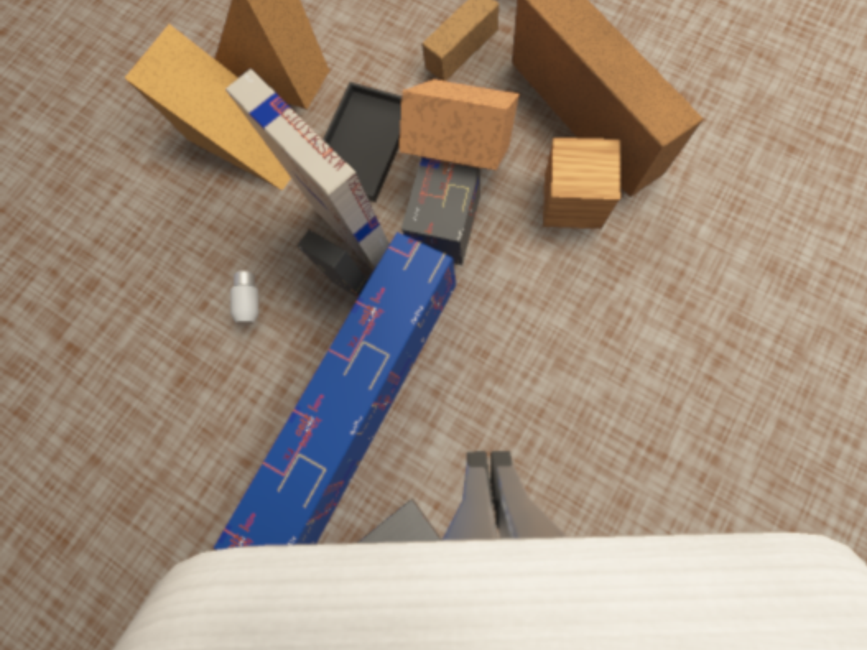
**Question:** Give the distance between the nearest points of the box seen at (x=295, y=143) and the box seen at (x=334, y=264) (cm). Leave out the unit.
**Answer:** 1

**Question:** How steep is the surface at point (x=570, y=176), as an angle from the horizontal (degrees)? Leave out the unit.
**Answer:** 0

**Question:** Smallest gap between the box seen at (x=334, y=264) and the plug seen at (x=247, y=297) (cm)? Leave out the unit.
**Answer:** 6

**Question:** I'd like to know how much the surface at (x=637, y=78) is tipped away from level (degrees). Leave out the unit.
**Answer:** 0

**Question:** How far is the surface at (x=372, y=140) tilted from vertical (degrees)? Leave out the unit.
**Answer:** 90

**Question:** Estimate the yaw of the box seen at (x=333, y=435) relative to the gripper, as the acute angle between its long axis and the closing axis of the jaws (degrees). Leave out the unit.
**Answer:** 61

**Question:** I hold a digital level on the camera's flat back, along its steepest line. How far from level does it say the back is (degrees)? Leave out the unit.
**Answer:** 15

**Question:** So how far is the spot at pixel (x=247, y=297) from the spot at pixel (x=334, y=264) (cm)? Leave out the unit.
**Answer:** 10

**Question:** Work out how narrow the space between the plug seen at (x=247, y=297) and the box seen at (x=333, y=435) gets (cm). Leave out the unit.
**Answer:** 8

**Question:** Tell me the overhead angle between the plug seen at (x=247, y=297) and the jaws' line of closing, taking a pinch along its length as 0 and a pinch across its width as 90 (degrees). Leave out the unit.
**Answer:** 85

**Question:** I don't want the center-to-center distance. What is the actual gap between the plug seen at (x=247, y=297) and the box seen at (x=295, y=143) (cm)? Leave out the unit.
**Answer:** 7

